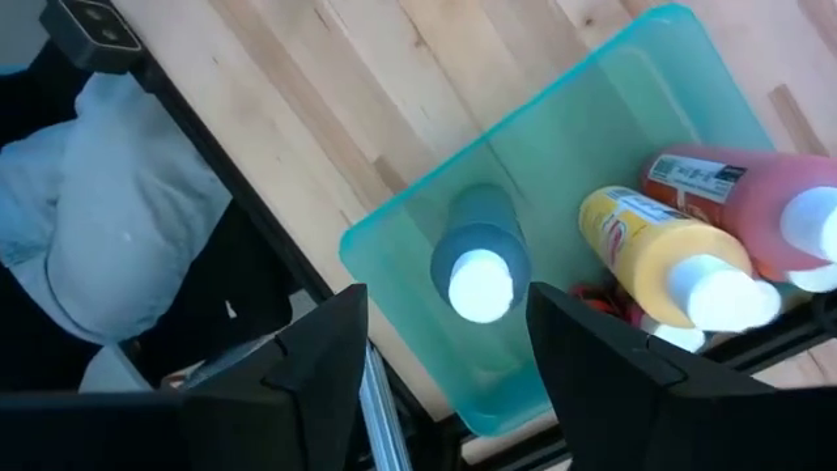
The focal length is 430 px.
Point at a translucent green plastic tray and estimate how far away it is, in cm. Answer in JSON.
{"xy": [615, 118], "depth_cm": 30.4}
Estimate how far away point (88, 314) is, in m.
0.605
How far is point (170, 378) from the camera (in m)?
0.751
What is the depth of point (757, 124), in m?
0.286
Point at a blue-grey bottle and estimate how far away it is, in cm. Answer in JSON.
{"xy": [478, 270], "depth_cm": 18.5}
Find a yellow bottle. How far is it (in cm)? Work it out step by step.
Location: (661, 249)
Edges: (653, 317), (697, 219)
Size in pixels = √((697 - 653)² + (317 - 219)²) = 107 px
Real size ≈ 4.8 cm
Depth = focal length · real size / size in pixels = 430 · 4.8 / 107 = 19.3 cm
